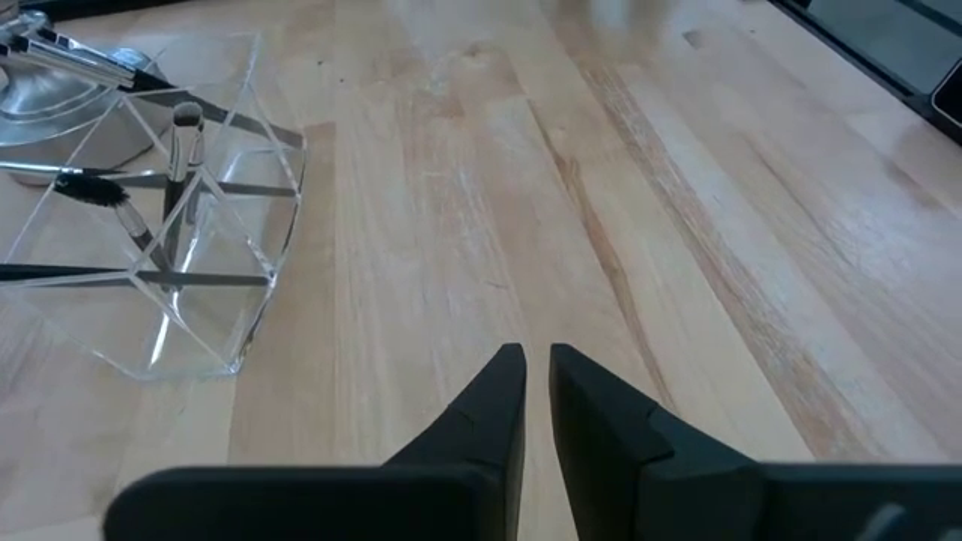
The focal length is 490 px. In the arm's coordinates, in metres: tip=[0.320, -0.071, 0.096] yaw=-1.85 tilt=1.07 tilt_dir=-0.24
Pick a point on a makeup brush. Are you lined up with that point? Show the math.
Makeup brush: at (92, 190)
Going straight down, the gripper lands at: (531, 500)
Offset right in the picture ≈ -0.119 m
Offset up in the picture ≈ 0.049 m
Picture right, in the arm's axes = (cos(yaw), sin(yaw)) = (cos(-1.85), sin(-1.85)) = (-0.276, -0.961)
Picture up, in the arm's axes = (-sin(yaw), cos(yaw)) = (0.961, -0.276)
Move = offset right × picture right + offset up × picture up = -0.119 × (-0.276, -0.961) + 0.049 × (0.961, -0.276) = (0.080, 0.101) m
Goal = tip + move = (0.320, -0.071) + (0.080, 0.101) = (0.400, 0.030) m
Distance to move = √(0.080² + 0.101²) = 0.129 m
Lined up (within 0.02 m)? 0.129 ≥ 0.02, so no
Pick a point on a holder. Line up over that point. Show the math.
Holder: at (232, 227)
Going straight down, the gripper lands at: (531, 500)
Offset right in the picture ≈ -0.171 m
Offset up in the picture ≈ 0.158 m
Picture right, in the arm's axes = (cos(yaw), sin(yaw)) = (cos(-1.85), sin(-1.85)) = (-0.276, -0.961)
Picture up, in the arm's axes = (-sin(yaw), cos(yaw)) = (0.961, -0.276)
Move = offset right × picture right + offset up × picture up = -0.171 × (-0.276, -0.961) + 0.158 × (0.961, -0.276) = (0.199, 0.121) m
Goal = tip + move = (0.320, -0.071) + (0.199, 0.121) = (0.519, 0.050) m
Distance to move = √(0.199² + 0.121²) = 0.233 m
Lined up to begin with (within 0.02 m)? 0.233 ≥ 0.02, so no
